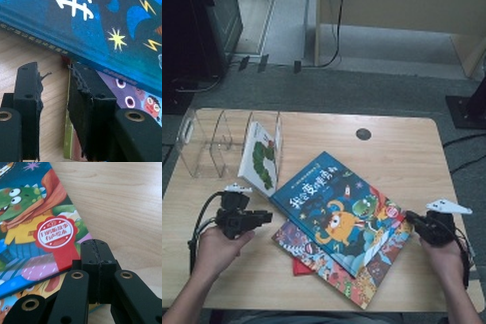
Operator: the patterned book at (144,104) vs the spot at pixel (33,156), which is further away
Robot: The patterned book at (144,104)
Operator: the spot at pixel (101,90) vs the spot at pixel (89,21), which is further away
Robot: The spot at pixel (89,21)
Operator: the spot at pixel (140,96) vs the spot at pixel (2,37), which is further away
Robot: The spot at pixel (140,96)
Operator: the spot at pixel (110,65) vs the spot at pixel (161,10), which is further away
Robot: The spot at pixel (161,10)
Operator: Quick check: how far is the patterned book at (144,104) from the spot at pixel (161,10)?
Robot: About 8.8 centimeters
